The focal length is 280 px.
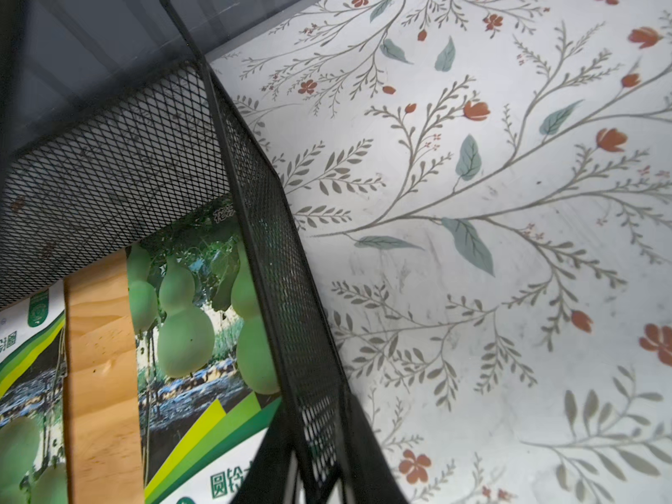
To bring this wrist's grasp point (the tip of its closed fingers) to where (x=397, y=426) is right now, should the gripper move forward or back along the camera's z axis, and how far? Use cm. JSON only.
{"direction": "forward", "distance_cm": 5.6}

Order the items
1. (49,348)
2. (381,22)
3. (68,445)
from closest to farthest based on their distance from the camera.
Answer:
(68,445) < (49,348) < (381,22)

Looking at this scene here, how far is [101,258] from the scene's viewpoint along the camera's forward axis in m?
0.20

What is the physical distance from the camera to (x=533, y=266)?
0.16 metres

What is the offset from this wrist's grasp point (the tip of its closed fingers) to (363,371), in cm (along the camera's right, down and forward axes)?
(1.9, 1.4, 6.7)

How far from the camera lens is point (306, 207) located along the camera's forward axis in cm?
19.8

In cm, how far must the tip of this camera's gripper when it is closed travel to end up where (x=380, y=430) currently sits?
7.5

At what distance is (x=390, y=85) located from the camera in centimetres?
21.2

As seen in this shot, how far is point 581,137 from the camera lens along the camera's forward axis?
0.18 m

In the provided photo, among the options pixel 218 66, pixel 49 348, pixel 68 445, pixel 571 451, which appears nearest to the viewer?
pixel 571 451

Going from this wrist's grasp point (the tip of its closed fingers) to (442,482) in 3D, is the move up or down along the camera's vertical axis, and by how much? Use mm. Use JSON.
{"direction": "down", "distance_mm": 56}

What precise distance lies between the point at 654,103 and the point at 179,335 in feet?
1.03

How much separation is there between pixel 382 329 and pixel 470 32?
0.21 m

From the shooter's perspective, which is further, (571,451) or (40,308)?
(40,308)

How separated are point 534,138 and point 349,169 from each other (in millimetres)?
116

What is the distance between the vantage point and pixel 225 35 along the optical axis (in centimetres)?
27.2

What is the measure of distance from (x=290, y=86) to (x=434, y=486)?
26.6 cm

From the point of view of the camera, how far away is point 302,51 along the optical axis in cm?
24.0

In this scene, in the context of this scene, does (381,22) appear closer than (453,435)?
No

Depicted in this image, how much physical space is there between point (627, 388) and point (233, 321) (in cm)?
20.4

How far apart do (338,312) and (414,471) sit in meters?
0.08

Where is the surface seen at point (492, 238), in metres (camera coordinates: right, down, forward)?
(0.091, -0.008, 0.170)

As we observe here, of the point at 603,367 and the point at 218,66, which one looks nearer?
the point at 603,367

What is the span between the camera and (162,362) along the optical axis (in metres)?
0.17

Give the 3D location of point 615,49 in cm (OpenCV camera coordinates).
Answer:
(17.7, -12.0, 18.7)

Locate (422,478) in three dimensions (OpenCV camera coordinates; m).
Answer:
(0.043, 0.104, 0.144)

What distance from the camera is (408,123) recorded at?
201mm
